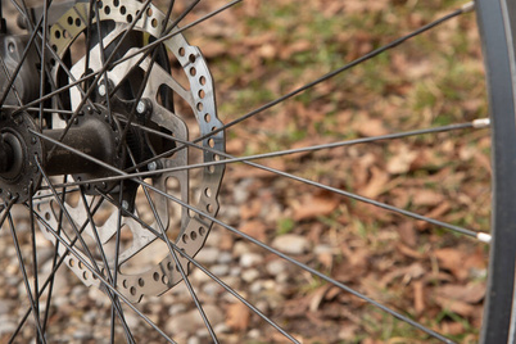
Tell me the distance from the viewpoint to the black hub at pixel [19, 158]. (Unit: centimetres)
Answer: The black hub at pixel [19, 158] sits about 69.5 cm away.
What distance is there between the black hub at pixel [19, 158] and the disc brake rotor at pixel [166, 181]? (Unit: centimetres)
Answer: Estimated: 10.5 cm.
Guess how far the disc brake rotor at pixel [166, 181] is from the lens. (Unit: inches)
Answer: Close to 30.0 in.
